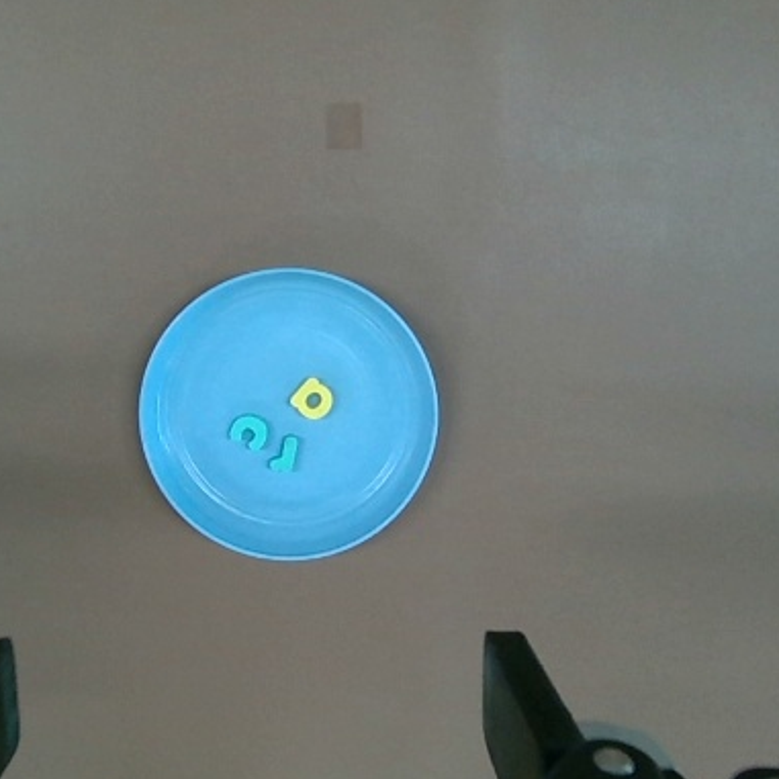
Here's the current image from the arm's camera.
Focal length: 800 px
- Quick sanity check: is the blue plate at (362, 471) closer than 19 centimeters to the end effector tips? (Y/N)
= N
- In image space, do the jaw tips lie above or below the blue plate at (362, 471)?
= below
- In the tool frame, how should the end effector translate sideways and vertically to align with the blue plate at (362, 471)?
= right by 5.0 centimeters, then down by 5.3 centimeters
